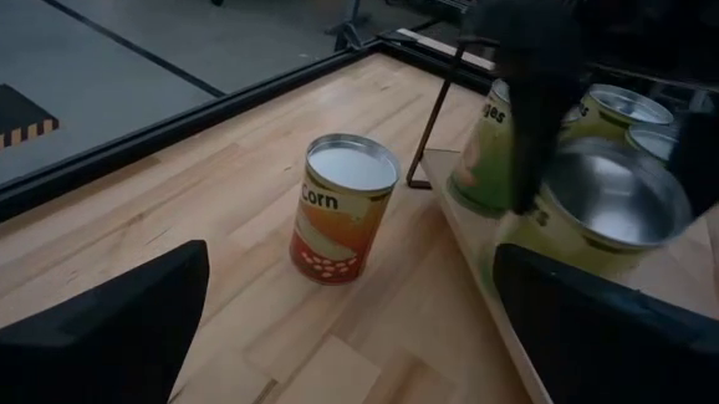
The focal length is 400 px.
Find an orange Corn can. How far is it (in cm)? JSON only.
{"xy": [343, 208], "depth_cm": 27.1}
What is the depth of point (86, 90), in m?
2.10
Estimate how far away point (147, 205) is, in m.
0.35
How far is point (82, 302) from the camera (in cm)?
6.8
